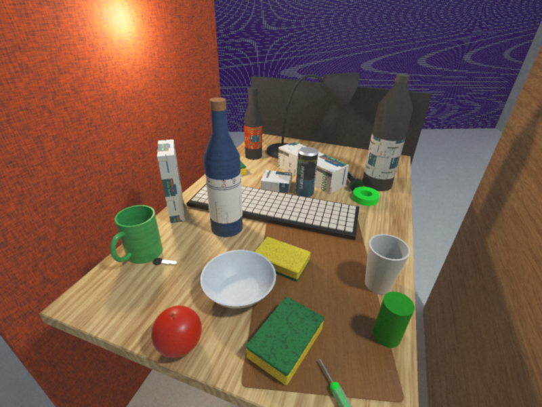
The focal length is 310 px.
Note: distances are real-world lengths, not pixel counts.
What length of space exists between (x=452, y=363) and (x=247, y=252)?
846 millimetres

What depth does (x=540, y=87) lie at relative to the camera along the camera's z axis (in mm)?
808

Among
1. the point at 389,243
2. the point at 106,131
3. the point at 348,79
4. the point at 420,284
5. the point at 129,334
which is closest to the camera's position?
the point at 129,334

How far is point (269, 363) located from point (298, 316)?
9.0 centimetres

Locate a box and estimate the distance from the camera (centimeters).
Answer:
[171,180], 68.8 centimeters

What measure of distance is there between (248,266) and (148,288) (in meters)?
0.191

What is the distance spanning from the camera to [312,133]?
1.194 meters

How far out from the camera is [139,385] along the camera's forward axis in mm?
1149

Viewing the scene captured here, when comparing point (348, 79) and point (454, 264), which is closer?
point (348, 79)

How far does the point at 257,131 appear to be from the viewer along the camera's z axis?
1.006 m

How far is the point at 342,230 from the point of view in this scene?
71.1cm

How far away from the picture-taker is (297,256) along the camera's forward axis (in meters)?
0.618

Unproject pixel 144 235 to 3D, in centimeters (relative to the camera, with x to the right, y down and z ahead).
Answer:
(-24.8, 6.3, 60.1)

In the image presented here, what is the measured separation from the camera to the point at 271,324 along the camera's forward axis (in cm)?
48.1

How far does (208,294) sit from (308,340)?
0.180 meters

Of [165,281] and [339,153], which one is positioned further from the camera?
[339,153]

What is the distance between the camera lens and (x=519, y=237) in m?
0.747

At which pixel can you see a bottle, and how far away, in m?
[253,127], 0.994 m

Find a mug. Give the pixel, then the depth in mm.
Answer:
(137, 237), 594 mm

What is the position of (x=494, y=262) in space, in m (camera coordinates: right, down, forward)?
(0.621, 0.163, 0.852)
